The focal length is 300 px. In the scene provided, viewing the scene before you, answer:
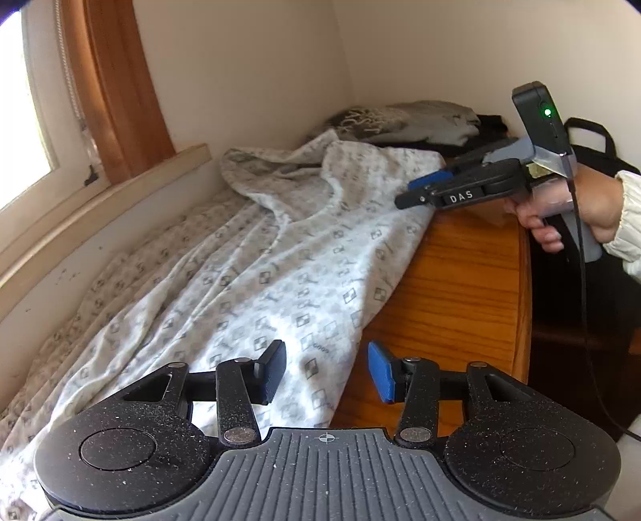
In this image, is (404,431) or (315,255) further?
(315,255)

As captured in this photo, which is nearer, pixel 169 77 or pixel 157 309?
pixel 157 309

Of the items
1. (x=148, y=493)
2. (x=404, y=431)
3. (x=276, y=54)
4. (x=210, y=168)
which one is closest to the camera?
(x=148, y=493)

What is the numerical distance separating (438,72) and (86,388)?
0.862 metres

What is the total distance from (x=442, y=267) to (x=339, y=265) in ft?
0.266

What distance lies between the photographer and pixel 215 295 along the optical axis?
22.8 cm

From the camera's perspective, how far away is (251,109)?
17.82 inches

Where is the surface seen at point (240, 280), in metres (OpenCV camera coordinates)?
(-0.072, 0.005, 0.234)

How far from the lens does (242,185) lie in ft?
1.226

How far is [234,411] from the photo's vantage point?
0.222 feet

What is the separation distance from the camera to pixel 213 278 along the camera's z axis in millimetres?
254

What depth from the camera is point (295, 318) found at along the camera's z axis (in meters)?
0.190

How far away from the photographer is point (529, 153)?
0.608ft

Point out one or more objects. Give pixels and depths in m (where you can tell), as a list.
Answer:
- wooden table (453,289): 0.200 m
- black bag (604,162)

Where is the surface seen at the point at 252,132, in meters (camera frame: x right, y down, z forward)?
(-0.135, -0.250, 0.468)

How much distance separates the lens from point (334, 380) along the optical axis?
145 mm

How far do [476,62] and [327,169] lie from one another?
52.9cm

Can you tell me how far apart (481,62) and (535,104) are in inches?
22.28
